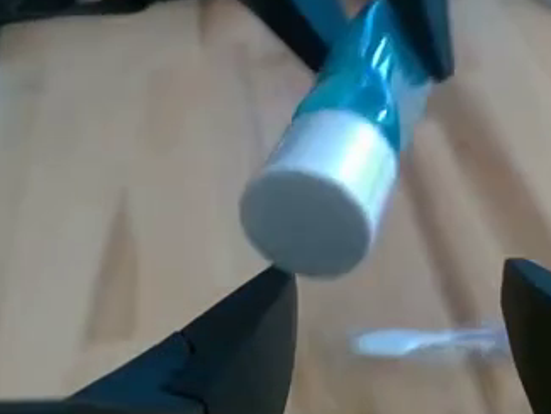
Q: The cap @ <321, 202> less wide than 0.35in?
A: No.
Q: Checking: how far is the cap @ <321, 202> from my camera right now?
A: 0.084m.
